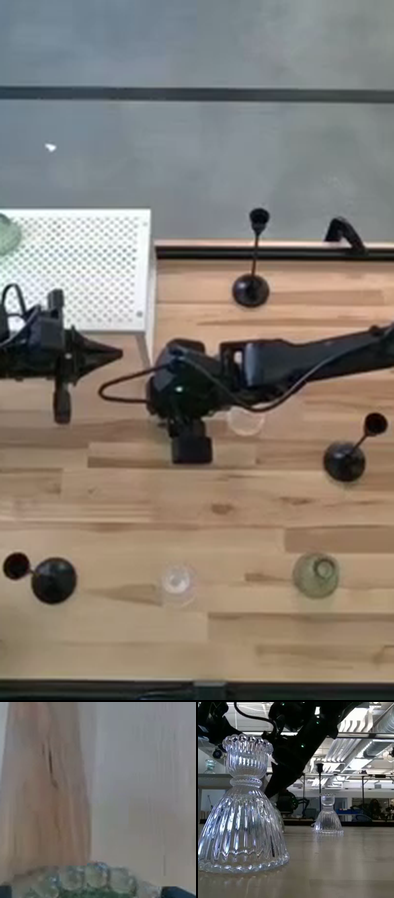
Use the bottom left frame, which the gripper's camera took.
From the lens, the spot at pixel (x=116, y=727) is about 212 mm away.
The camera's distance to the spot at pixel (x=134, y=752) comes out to 209 mm.
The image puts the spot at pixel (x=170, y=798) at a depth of 205 mm.
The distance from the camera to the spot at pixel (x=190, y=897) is 98 mm.
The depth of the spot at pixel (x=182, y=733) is 219 mm.
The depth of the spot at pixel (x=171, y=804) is 205 mm.
